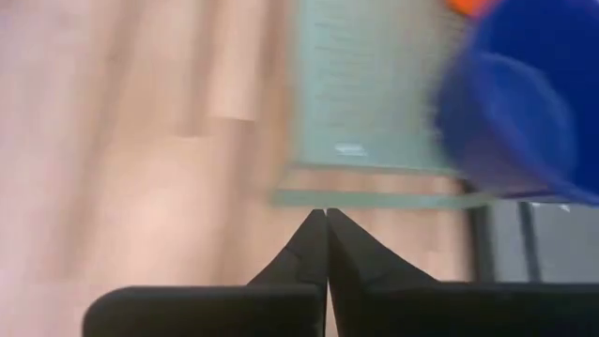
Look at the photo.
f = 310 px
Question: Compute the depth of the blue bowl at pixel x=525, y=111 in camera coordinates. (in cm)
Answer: 19.6 cm

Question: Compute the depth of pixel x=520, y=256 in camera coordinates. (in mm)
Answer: 343 mm

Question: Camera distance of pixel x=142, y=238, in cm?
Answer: 27.1 cm

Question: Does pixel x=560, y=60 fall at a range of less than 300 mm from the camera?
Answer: yes

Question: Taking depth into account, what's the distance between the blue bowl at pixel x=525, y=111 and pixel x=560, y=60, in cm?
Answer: 3.4 cm

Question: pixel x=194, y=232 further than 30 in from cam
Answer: no

